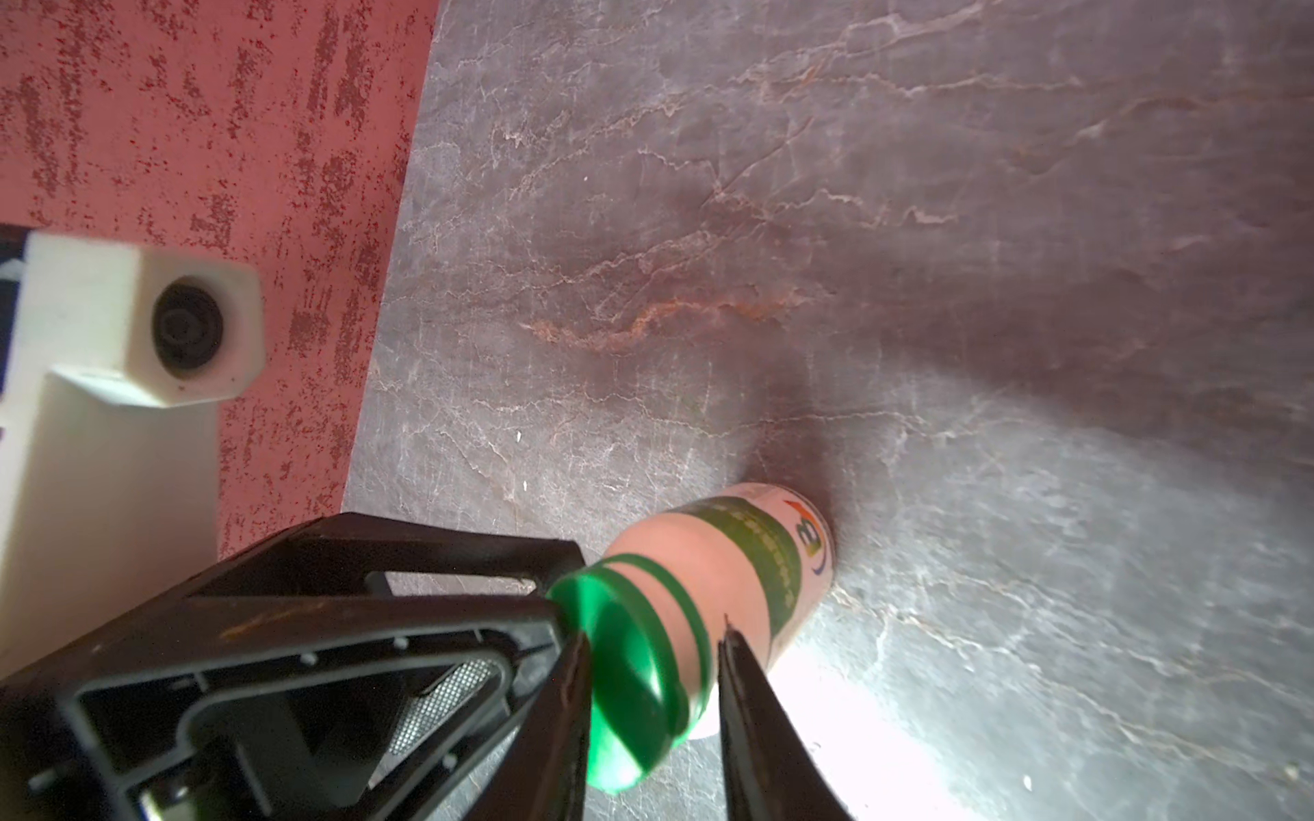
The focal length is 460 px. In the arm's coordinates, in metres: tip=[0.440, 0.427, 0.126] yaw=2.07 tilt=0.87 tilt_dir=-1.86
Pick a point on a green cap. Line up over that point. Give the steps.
Green cap: pixel (640, 699)
Going straight down, the gripper lands at: (644, 662)
Error right in the image ≈ 0.005 m
Error up in the image ≈ -0.004 m
Image right, in the arm's axes = (cos(yaw), sin(yaw)) = (cos(2.07), sin(2.07)) = (-0.479, 0.878)
Image up, in the arm's axes = (-sin(yaw), cos(yaw)) = (-0.878, -0.479)
Move = error right × image right + error up × image up = 0.005 × (-0.479, 0.878) + (-0.004) × (-0.878, -0.479) = (0.001, 0.006) m
Target = tip + move = (0.440, 0.427) + (0.001, 0.006) = (0.441, 0.433) m
Length of the move = √(0.001² + 0.006²) = 0.006 m
Already lined up (within 0.02 m)? 0.006 < 0.02, so yes
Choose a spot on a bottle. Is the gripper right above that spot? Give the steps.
Bottle: pixel (732, 559)
Going straight down, the gripper lands at: (644, 662)
Error right in the image ≈ 0.006 m
Error up in the image ≈ 0.015 m
Image right, in the arm's axes = (cos(yaw), sin(yaw)) = (cos(2.07), sin(2.07)) = (-0.479, 0.878)
Image up, in the arm's axes = (-sin(yaw), cos(yaw)) = (-0.878, -0.479)
Move = error right × image right + error up × image up = 0.006 × (-0.479, 0.878) + 0.015 × (-0.878, -0.479) = (-0.016, -0.002) m
Target = tip + move = (0.440, 0.427) + (-0.016, -0.002) = (0.424, 0.425) m
Length of the move = √((-0.016)² + (-0.002)²) = 0.016 m
Lined up (within 0.02 m)? 0.016 < 0.02, so yes
